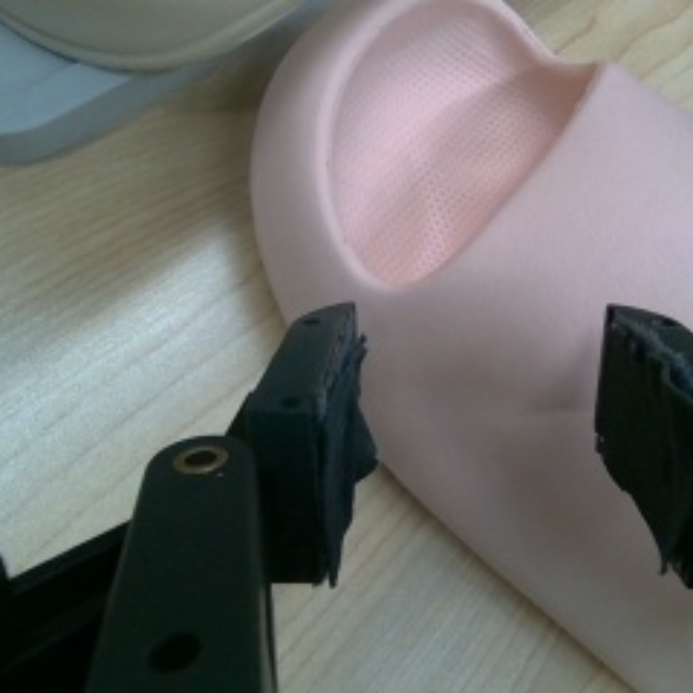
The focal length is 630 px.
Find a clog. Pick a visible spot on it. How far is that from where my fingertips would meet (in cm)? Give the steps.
Where the fingertips would meet: pixel (474, 357), depth ≈ 11.2 cm
Clog: pixel (524, 189), depth ≈ 12.6 cm
Forward = object depth - fingertip depth = 12.6 - 11.2 = 1.4 cm
Right of the fingertips ≈ 1.1 cm
Down from the fingertips ≈ -3.4 cm
Distance = √(forward² + right² + down²) = √(1.4² + 1.1² + (-3.4)²) = 3.8 cm
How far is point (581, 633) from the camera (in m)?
0.149
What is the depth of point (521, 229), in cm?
12.4
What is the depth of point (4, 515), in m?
0.122
